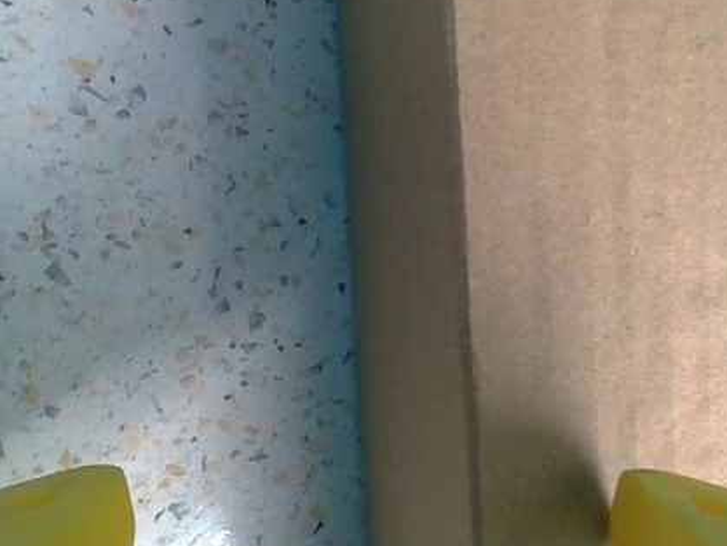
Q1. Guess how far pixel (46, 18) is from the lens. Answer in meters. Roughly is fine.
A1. 0.11 m.

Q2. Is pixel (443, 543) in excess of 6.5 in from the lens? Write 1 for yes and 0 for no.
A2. 0

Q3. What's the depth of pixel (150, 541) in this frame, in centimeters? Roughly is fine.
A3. 12 cm.

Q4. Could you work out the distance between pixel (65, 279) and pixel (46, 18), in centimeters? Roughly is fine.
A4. 4 cm.

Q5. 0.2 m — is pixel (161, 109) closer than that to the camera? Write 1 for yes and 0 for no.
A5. 1

